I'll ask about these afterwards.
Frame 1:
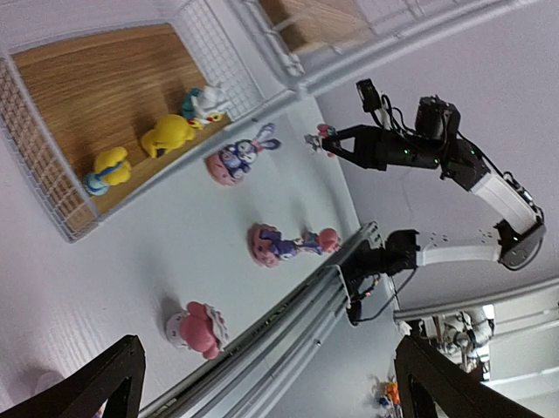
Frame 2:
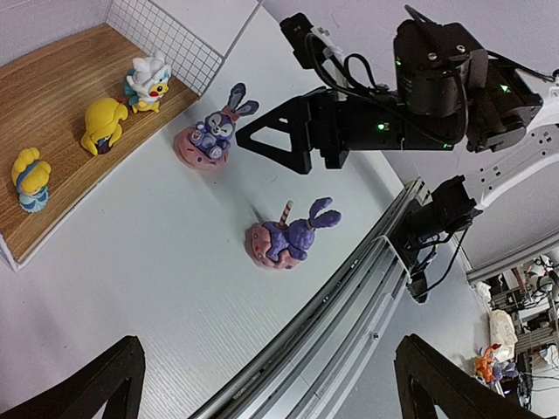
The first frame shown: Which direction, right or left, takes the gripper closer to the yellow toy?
Left.
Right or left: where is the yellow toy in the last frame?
Left.
